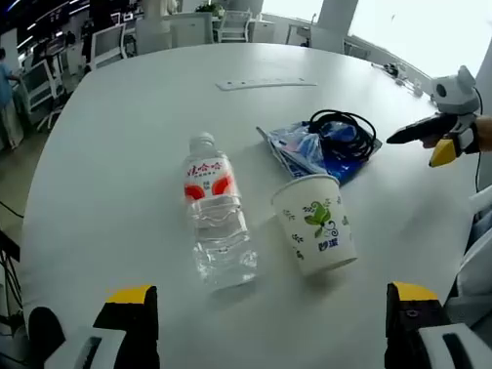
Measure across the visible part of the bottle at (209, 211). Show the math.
Real size ≈ 4.6 cm
Opposite edges: (189, 217), (240, 203)
Size in the image = √((240 - 189)² + (217 - 203)²) = 53 px
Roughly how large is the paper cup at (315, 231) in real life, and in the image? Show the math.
Real size ≈ 8.5 cm
Opposite edges: (300, 177), (327, 269)
Size in the image = √((327 - 300)² + (269 - 177)²) = 96 px
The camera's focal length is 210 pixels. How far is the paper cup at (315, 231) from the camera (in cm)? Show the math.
Distance = focal length · real size / size in the image = 210 · 8.5 / 96 = 18.6 cm
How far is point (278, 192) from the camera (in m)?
0.197
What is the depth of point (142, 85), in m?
0.404
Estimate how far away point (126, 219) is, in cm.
19.3
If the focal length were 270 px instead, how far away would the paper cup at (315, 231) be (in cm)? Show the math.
Distance = focal length · real size / size in the image = 270 · 8.5 / 96 = 23.9 cm
